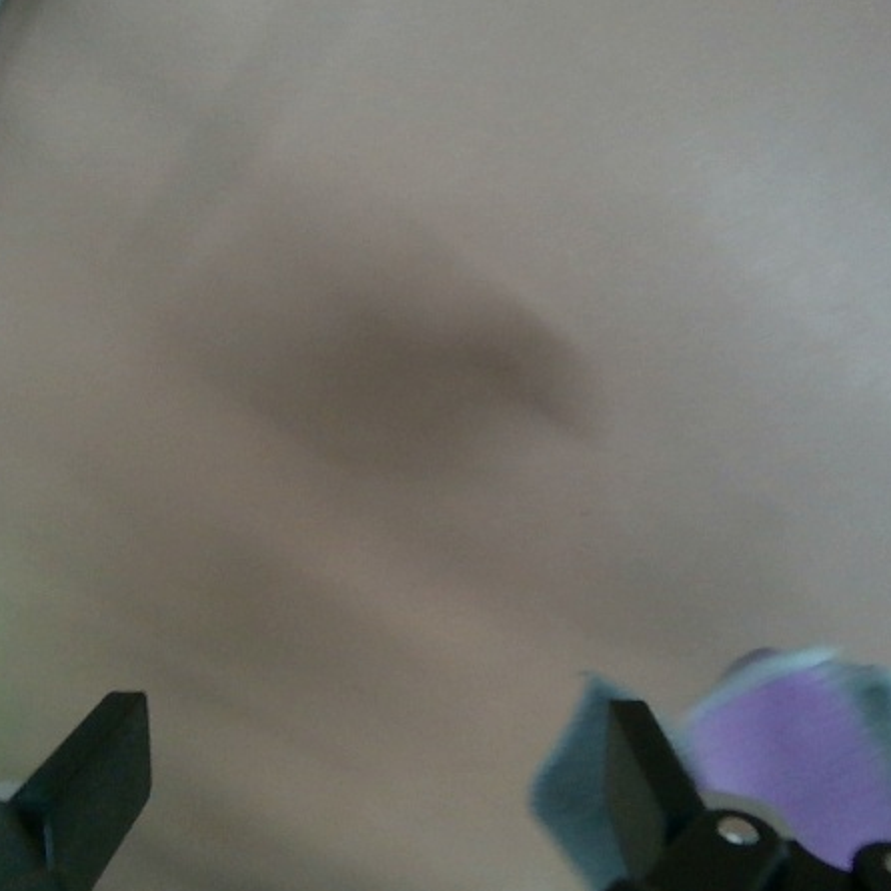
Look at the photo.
Question: Say how far the tool tip is from the purple-and-grey towel at pixel (781, 751). [cm] No need to be exact.
Answer: 11 centimeters

